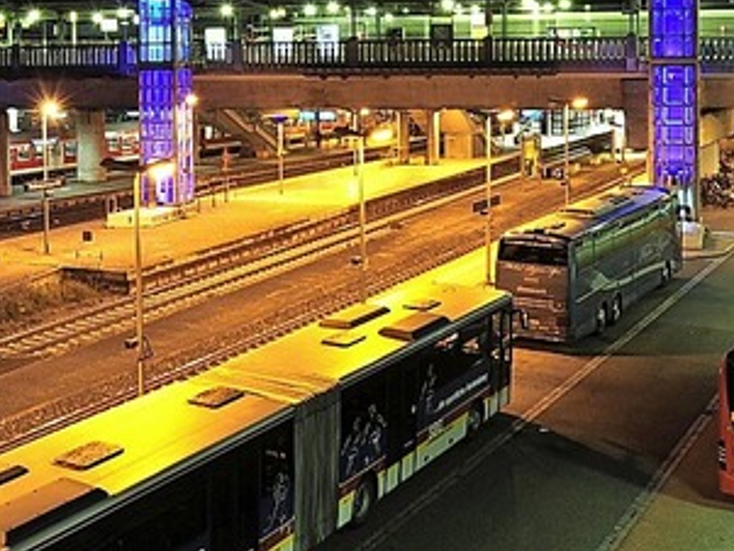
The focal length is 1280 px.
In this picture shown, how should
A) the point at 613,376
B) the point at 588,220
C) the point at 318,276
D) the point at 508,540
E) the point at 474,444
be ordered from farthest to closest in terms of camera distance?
the point at 318,276
the point at 588,220
the point at 613,376
the point at 474,444
the point at 508,540

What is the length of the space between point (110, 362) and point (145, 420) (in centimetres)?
1471

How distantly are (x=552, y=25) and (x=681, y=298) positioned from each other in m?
42.1

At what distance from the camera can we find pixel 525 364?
3061cm

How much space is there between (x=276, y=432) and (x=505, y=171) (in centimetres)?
6609

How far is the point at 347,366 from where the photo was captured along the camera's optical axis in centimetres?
1920

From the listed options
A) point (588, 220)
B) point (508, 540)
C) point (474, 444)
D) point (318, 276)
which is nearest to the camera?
point (508, 540)

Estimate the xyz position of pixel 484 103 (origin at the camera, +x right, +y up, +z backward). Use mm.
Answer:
(5135, 7642, -58018)

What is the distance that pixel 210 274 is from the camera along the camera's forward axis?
43.8m

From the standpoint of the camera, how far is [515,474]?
22.1 metres

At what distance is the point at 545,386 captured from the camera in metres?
28.5

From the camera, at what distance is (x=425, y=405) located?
21371 mm

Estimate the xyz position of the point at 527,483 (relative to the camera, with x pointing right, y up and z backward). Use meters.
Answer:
(2.64, -3.46, -21.62)

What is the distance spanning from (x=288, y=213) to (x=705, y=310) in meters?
24.7

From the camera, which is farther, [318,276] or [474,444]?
[318,276]

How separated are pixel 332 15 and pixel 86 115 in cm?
1695

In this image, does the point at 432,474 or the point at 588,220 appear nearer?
the point at 432,474

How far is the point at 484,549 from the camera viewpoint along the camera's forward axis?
730 inches

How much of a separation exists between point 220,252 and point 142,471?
107ft

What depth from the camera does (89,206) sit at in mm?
62652

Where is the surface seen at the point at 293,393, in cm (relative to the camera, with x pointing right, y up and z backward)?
(-101, -163, -1760)

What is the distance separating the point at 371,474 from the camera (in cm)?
1955

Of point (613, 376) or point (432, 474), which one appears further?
point (613, 376)
